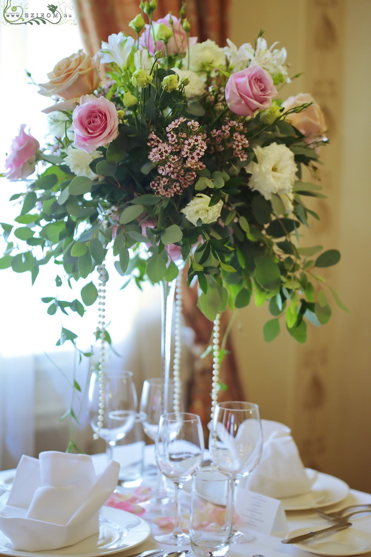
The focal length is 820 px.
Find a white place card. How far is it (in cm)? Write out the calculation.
Position in the image: (260, 512)
Endpoints: (236, 496), (287, 529)
Size in the image = √((287 - 236)² + (529 - 496)²) = 61 px
Actual size ≈ 9.3 cm
Depth = focal length × actual size / size in the image = 820 × 9.3 / 61 = 125.0 cm
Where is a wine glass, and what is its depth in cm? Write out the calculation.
Position in the image: (236, 442)
Endpoints: (235, 401), (241, 540)
Size in the image = √((241 - 235)² + (540 - 401)²) = 139 px
Actual size ≈ 21.8 cm
Depth = focal length × actual size / size in the image = 820 × 21.8 / 139 = 128.6 cm
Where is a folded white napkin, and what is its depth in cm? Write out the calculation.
Position in the image: (280, 465)
Endpoints: (272, 421), (284, 496)
Size in the image = √((284 - 272)² + (496 - 421)²) = 76 px
Actual size ≈ 13.1 cm
Depth = focal length × actual size / size in the image = 820 × 13.1 / 76 = 141.3 cm
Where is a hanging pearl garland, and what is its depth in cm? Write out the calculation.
Position in the image: (101, 343)
Endpoints: (96, 438), (103, 262)
Size in the image = √((103 - 96)² + (438 - 262)²) = 176 px
Actual size ≈ 28.7 cm
Depth = focal length × actual size / size in the image = 820 × 28.7 / 176 = 133.7 cm
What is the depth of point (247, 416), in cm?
128.7
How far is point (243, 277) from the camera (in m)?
1.361
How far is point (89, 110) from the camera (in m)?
1.178
